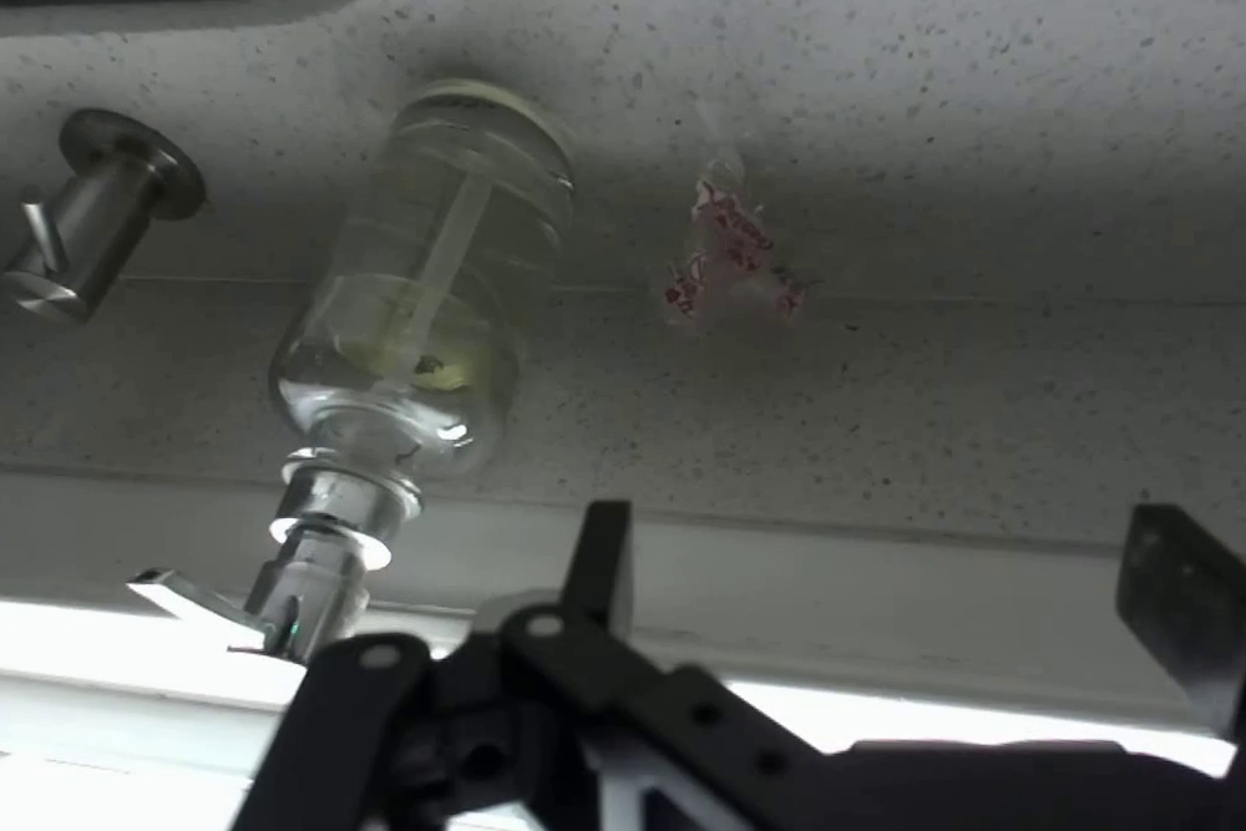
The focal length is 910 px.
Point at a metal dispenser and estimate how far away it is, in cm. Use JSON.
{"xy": [102, 216], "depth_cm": 34.4}
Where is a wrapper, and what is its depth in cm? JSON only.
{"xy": [735, 244], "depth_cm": 31.5}
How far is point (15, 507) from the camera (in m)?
0.375
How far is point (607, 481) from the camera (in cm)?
33.8
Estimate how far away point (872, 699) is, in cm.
26.1
